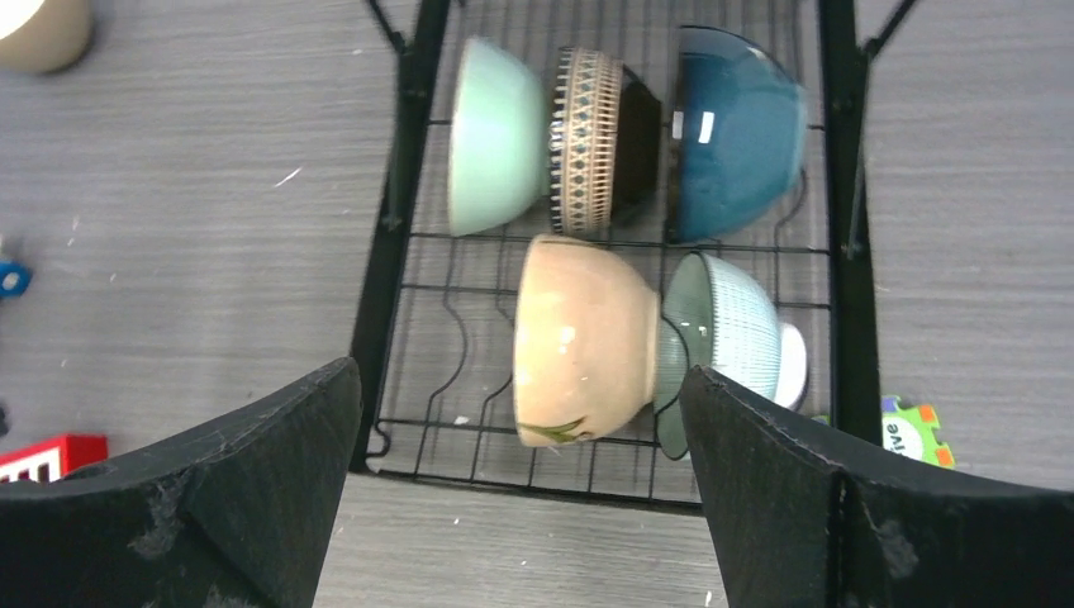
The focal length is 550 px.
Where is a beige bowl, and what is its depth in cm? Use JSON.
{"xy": [587, 317], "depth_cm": 25.2}
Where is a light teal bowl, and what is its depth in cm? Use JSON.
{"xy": [498, 164], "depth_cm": 30.0}
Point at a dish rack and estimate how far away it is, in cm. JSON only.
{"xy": [435, 329], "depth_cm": 38.5}
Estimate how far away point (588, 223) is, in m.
0.32
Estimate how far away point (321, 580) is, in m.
0.35
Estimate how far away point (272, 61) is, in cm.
46.8
